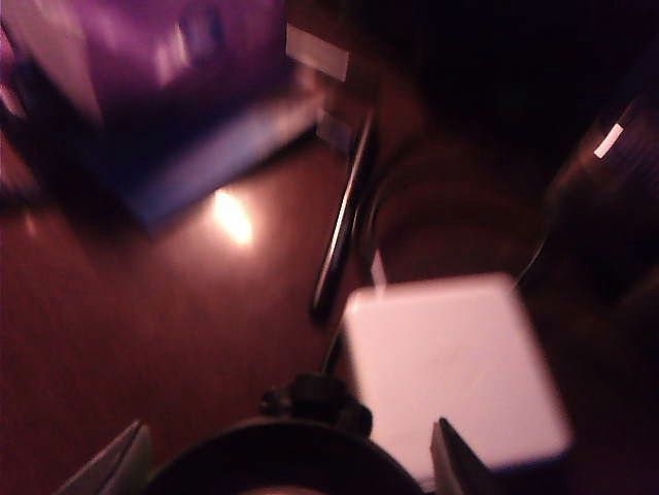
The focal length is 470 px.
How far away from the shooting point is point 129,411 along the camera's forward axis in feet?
0.670

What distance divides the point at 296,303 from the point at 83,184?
13.9 cm

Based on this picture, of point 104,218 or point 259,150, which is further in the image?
point 259,150

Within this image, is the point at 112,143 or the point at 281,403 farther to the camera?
the point at 112,143

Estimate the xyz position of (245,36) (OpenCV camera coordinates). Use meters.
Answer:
(-0.053, -0.122, 0.275)

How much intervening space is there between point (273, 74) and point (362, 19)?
0.114 m

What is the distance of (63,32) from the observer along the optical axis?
0.218 meters

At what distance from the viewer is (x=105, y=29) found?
225 mm

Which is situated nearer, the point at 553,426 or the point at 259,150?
the point at 553,426

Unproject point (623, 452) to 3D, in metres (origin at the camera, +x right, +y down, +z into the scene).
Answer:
(0.133, 0.095, 0.216)

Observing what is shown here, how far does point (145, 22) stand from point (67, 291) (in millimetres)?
143

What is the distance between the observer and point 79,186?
0.264 m

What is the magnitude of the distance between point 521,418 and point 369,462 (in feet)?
0.432

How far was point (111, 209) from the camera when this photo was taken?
259 millimetres

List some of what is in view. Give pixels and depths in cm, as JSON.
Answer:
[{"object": "white adapter", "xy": [453, 365], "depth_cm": 19.9}, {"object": "cap", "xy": [283, 458], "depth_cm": 8.5}]

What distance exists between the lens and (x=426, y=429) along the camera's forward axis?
18.4 centimetres

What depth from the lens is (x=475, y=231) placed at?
0.278m

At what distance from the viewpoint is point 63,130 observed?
270mm
